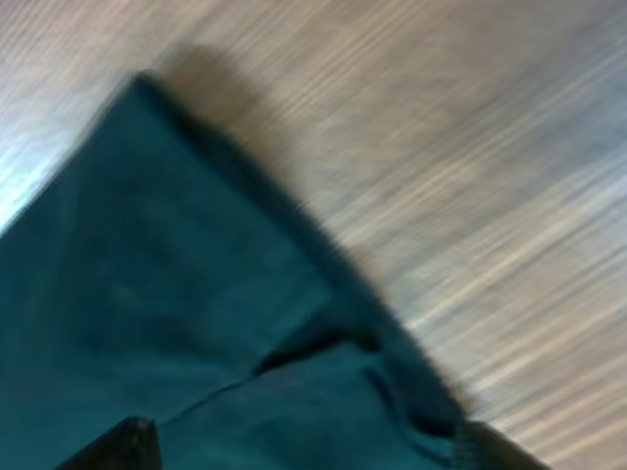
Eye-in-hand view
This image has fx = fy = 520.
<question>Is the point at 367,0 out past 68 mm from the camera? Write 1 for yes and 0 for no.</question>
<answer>1</answer>
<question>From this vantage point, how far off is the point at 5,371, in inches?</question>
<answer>8.3 in</answer>
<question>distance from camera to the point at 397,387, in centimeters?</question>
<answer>18.7 cm</answer>
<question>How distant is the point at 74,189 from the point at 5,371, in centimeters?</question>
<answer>9.0 cm</answer>
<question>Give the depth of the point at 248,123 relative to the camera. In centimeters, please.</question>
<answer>16.7 cm</answer>
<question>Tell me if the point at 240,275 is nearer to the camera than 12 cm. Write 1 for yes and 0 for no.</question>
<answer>0</answer>
